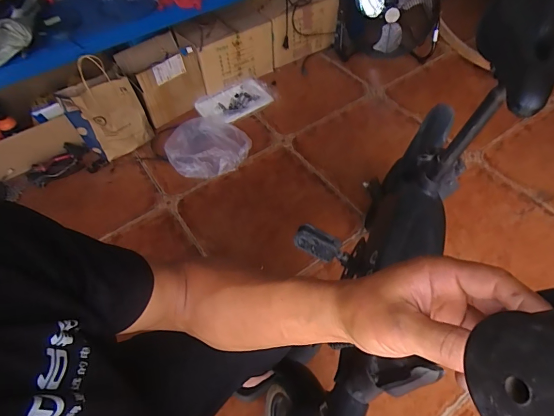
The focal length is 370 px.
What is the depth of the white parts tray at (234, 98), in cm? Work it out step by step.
Edges: (200, 115), (267, 88)
Real size ≈ 30.1 cm
Apparent size = √((267 − 200)² + (115 − 88)²) = 72 px
Distance from the camera = focal length × real size ÷ apparent size = 370 × 30.1 ÷ 72 = 154.7 cm
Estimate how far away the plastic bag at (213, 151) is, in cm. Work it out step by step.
Edges: (164, 145), (251, 145)
Real size ≈ 32.4 cm
Apparent size = 251 − 164 = 87 px
Distance from the camera = focal length × real size ÷ apparent size = 370 × 32.4 ÷ 87 = 137.8 cm
